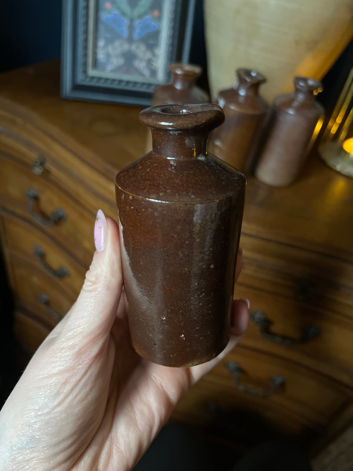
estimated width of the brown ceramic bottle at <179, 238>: 53 mm
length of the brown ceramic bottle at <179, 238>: 117 mm
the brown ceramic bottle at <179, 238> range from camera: 230 mm
